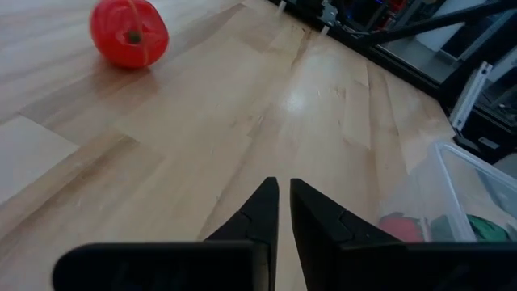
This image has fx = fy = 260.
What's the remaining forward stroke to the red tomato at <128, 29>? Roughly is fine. 5 inches ahead.
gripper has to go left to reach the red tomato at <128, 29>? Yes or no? yes
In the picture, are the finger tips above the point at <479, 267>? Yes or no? Yes.
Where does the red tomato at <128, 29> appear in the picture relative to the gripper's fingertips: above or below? In the picture, the red tomato at <128, 29> is above the gripper's fingertips.
